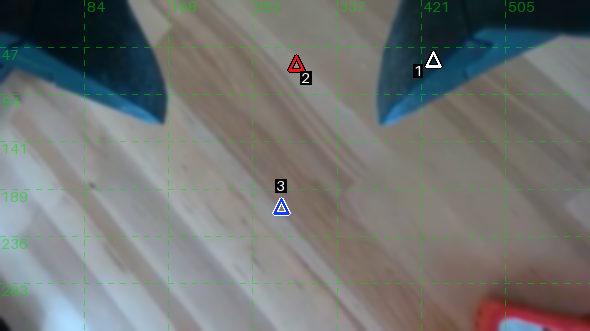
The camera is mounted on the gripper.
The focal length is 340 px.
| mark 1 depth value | 7.0 cm. |
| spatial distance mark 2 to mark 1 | 16.1 cm. |
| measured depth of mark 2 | 22.2 cm. |
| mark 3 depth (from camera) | 22.6 cm. |
